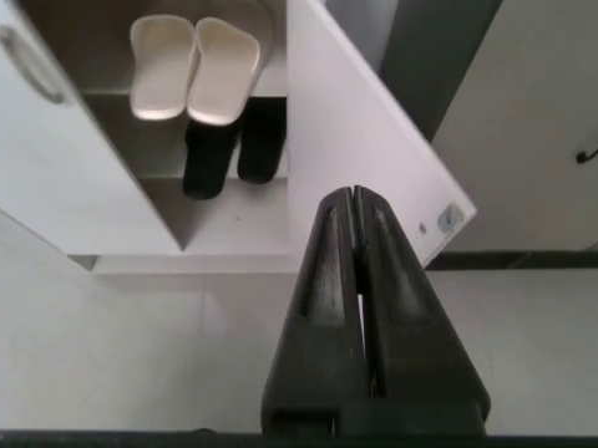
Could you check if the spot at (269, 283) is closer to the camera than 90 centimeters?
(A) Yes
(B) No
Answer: (B)
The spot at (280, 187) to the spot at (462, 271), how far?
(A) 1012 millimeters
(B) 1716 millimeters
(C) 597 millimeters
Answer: (C)
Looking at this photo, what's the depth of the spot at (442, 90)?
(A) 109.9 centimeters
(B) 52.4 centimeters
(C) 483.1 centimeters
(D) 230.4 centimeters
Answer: (B)
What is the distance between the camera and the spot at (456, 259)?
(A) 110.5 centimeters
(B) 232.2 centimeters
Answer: (A)
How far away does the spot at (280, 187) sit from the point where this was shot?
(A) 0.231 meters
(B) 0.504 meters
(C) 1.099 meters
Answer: (C)
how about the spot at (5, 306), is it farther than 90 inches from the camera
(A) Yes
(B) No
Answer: (B)
